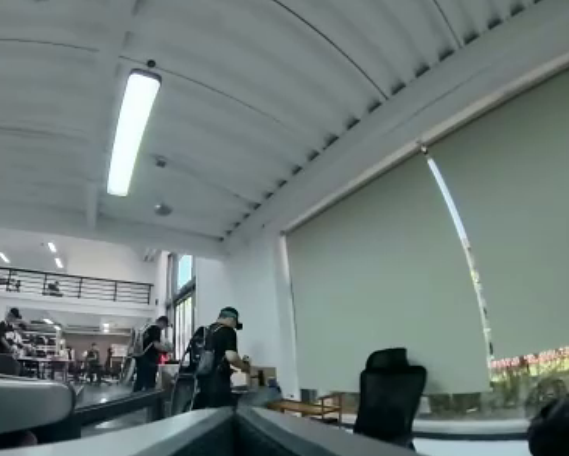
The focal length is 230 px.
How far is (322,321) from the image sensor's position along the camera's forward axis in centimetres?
212.2

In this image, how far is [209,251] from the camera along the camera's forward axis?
10.948ft

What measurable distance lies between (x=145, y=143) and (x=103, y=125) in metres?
0.395

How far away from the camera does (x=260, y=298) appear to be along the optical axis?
2.609 meters

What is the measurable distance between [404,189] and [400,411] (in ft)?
5.329

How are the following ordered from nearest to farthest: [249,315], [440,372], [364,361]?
[440,372] → [364,361] → [249,315]

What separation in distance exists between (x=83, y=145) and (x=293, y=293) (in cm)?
250.9

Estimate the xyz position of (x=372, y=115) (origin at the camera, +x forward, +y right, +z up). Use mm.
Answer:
(2006, 750, 958)

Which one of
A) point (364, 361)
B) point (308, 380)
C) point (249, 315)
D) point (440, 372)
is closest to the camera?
point (440, 372)

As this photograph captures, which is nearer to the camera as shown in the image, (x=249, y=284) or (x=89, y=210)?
(x=89, y=210)

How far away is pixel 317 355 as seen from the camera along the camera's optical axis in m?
2.020

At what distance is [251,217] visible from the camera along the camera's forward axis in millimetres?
3058

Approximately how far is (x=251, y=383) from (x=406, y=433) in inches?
63.35

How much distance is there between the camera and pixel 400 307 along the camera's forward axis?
1.663 metres

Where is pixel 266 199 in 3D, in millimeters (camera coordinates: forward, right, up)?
(2880, -208, 338)

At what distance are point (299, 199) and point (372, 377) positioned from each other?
1.780 metres

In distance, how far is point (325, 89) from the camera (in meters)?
1.805

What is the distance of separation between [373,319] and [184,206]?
7.716ft

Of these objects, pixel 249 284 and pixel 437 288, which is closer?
pixel 437 288

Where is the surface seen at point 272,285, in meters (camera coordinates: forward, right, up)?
(2.512, -0.117, -0.620)

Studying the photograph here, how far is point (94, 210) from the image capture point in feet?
6.799

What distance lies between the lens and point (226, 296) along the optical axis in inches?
125.68

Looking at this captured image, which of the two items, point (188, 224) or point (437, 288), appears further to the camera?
point (188, 224)
